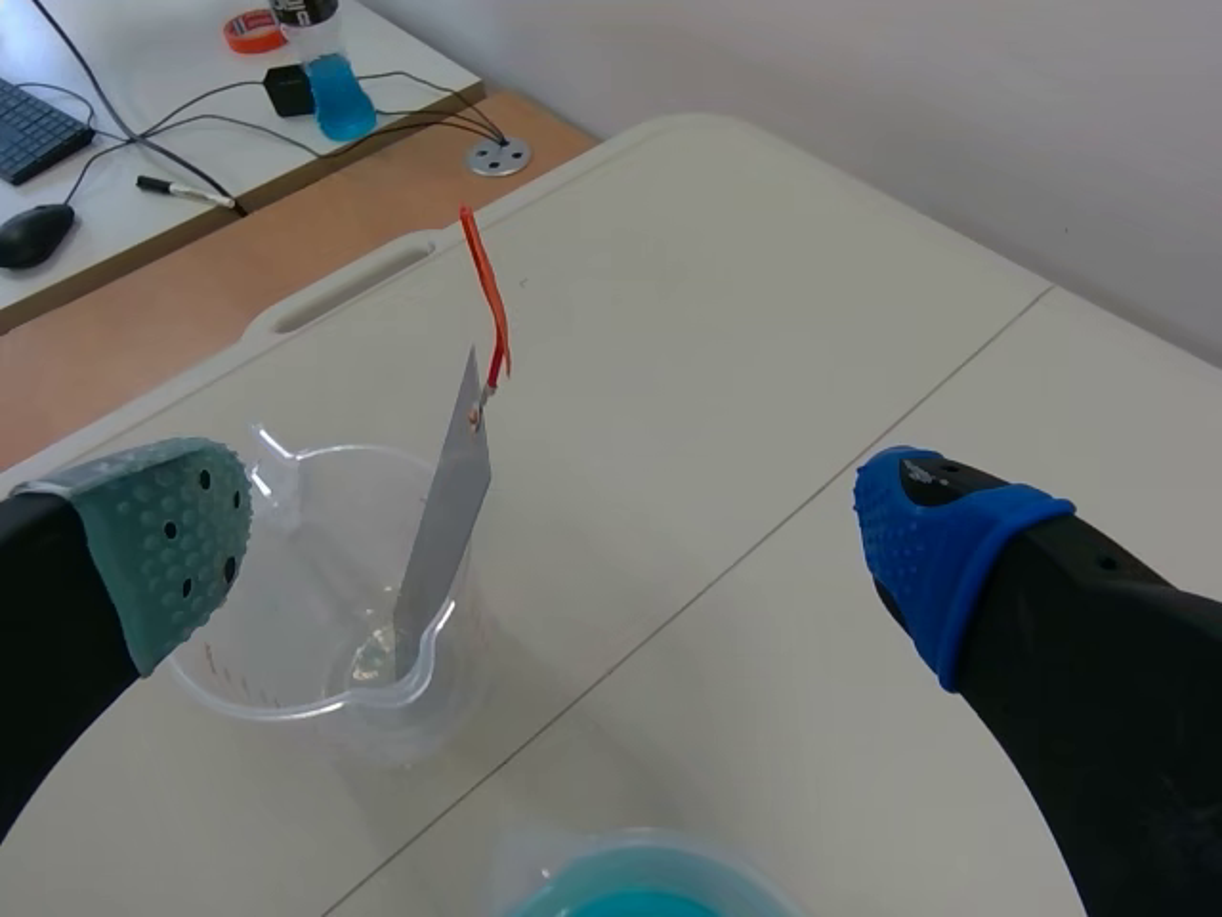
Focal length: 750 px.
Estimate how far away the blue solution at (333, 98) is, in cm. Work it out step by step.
Physical size: about 5.9 cm
Edges: (315, 106), (361, 88)
Apparent size = sqrt((361 - 315)^2 + (106 - 88)^2) = 49 px
Depth = focal length * physical size / apparent size = 750 * 5.9 / 49 = 90.3 cm
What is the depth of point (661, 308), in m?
0.409
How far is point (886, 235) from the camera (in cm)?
43.2
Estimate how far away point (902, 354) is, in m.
0.382
